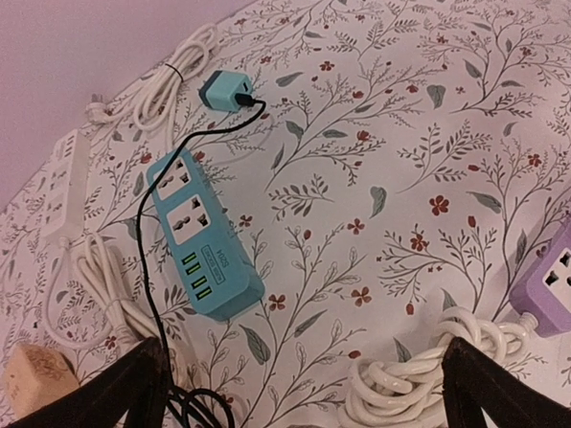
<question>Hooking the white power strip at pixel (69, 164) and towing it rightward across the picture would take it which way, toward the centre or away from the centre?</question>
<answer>toward the centre</answer>
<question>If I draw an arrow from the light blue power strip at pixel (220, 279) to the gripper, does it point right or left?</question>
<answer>right</answer>
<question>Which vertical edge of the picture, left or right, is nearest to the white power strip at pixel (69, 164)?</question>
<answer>left</answer>
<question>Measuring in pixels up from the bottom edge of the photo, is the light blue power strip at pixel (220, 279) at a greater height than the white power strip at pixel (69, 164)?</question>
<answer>no</answer>
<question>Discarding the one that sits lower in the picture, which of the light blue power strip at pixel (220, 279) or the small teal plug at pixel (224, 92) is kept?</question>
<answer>the small teal plug</answer>
